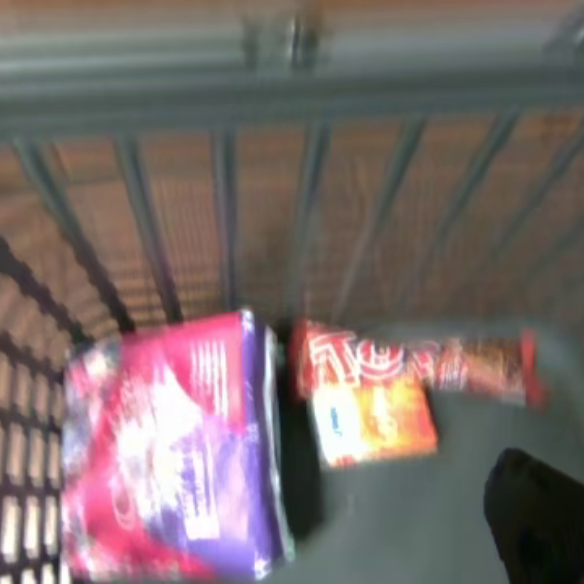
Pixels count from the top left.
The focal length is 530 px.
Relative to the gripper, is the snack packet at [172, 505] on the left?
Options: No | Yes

Yes

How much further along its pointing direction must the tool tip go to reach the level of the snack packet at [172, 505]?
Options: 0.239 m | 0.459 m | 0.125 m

0.125 m

